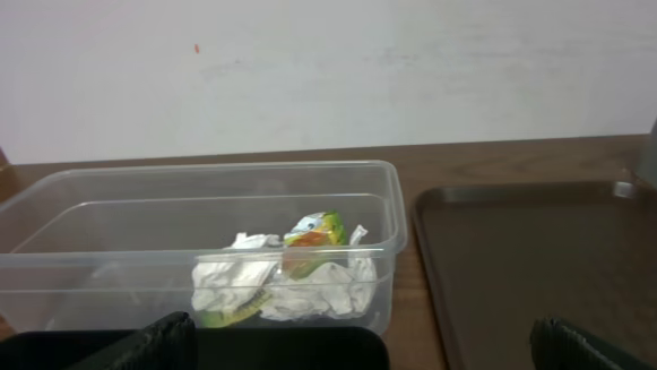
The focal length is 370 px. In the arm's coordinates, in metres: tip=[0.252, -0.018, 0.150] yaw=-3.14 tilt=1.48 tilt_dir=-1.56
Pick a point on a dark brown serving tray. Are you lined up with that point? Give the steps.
Dark brown serving tray: at (586, 252)
Where the gripper would land if lowered vertically: below the picture
Offset right in the picture ≈ 0.218 m
Offset up in the picture ≈ 0.225 m
Picture right, in the arm's axes = (cos(yaw), sin(yaw)) = (cos(-3.14), sin(-3.14)) = (-1.000, -0.002)
Picture up, in the arm's axes = (-sin(yaw), cos(yaw)) = (0.002, -1.000)
Move = offset right × picture right + offset up × picture up = 0.218 × (-1.000, -0.002) + 0.225 × (0.002, -1.000) = (-0.218, -0.225) m
New position = tip + move = (0.252, -0.018) + (-0.218, -0.225) = (0.034, -0.243) m
Distance to move = √((-0.218)² + (-0.225)²) = 0.313 m
Lined up (within 0.02 m)? 0.313 ≥ 0.02, so no
